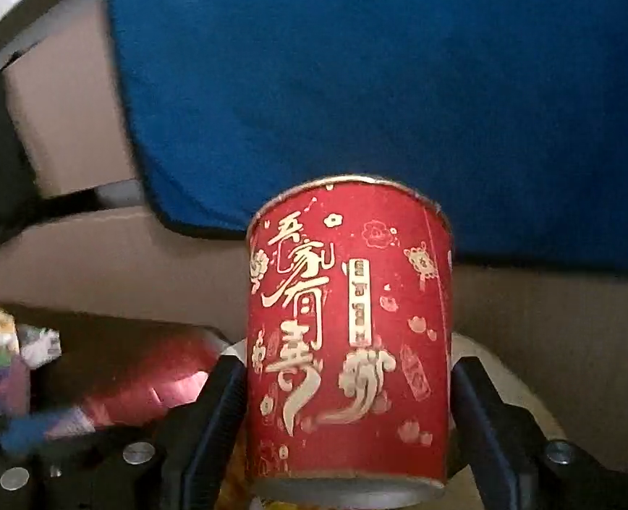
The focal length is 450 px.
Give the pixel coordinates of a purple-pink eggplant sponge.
not visible
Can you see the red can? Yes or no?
yes
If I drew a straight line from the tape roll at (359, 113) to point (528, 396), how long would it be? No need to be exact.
no tape roll visible
